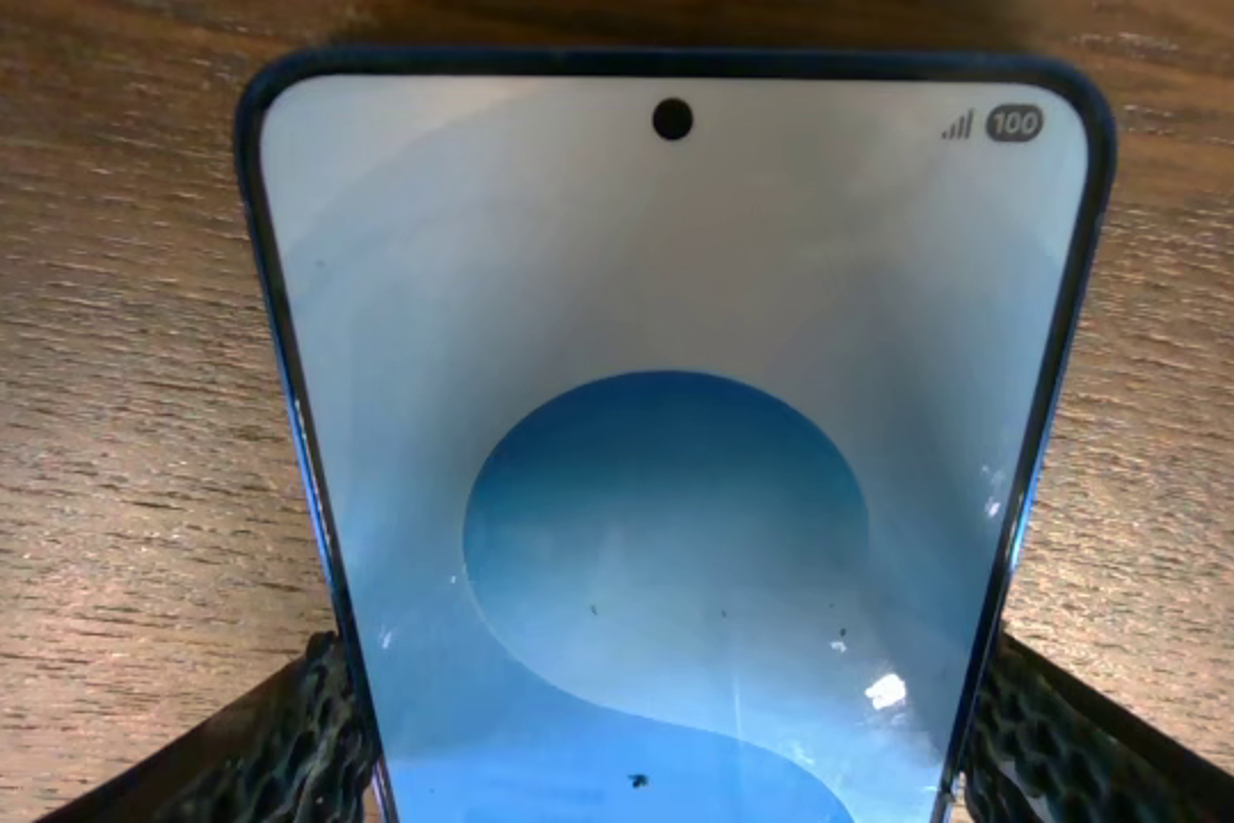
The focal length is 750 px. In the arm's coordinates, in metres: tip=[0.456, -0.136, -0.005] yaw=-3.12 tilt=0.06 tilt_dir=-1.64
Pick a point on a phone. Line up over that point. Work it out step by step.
Phone: at (675, 282)
Where the gripper would land: (665, 675)
Offset right in the picture ≈ 0.001 m
Offset up in the picture ≈ 0.053 m
Picture right, in the arm's axes = (cos(yaw), sin(yaw)) = (cos(-3.12), sin(-3.12)) = (-1.000, -0.022)
Picture up, in the arm's axes = (-sin(yaw), cos(yaw)) = (0.022, -1.000)
Move = offset right · picture right + offset up · picture up = 0.001 · (-1.000, -0.022) + 0.053 · (0.022, -1.000) = (0.000, -0.053) m
New position = tip + move = (0.456, -0.136) + (0.000, -0.053) = (0.456, -0.189) m
Length of the move = √(0.000² + (-0.053)²) = 0.053 m
Lined up before moving (within 0.02 m)? 0.053 ≥ 0.02, so no
